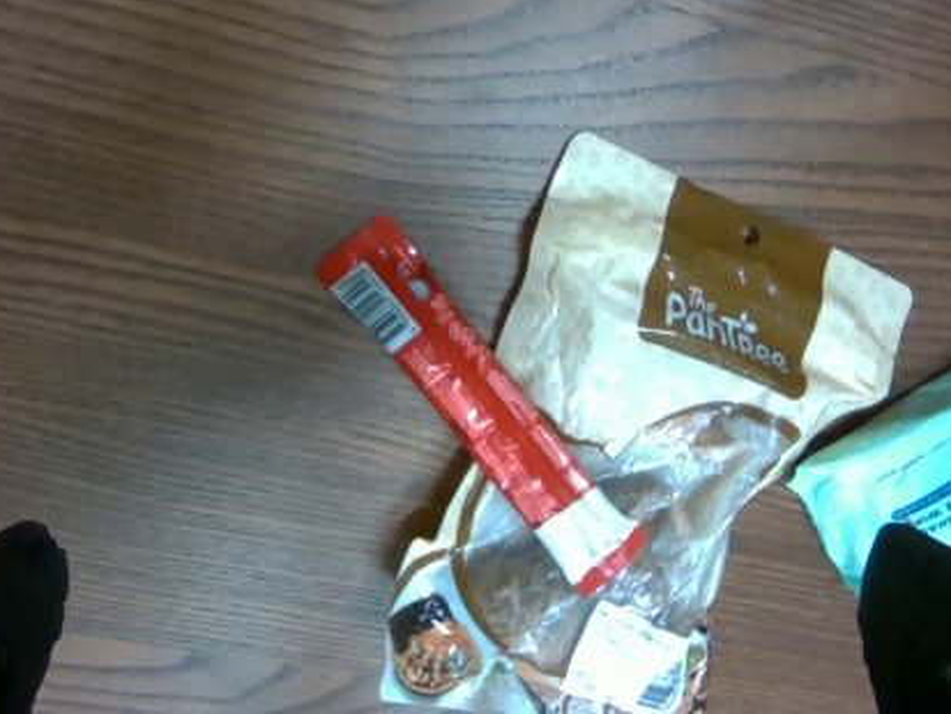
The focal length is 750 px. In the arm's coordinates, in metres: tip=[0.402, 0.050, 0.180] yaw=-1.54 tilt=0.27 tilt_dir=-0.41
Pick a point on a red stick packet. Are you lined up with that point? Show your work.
Red stick packet: at (374, 272)
Where the gripper would land: (393, 293)
Offset right in the picture ≈ -0.007 m
Offset up in the picture ≈ 0.007 m
Picture right, in the arm's axes = (cos(yaw), sin(yaw)) = (cos(-1.54), sin(-1.54)) = (0.031, -1.000)
Picture up, in the arm's axes = (-sin(yaw), cos(yaw)) = (1.000, 0.031)
Move = offset right · picture right + offset up · picture up = -0.007 · (0.031, -1.000) + 0.007 · (1.000, 0.031) = (0.007, 0.007) m
Target = tip + move = (0.402, 0.050) + (0.007, 0.007) = (0.409, 0.057) m
Length of the move = √(0.007² + 0.007²) = 0.010 m
Lined up (within 0.02 m)? 0.010 < 0.02, so yes
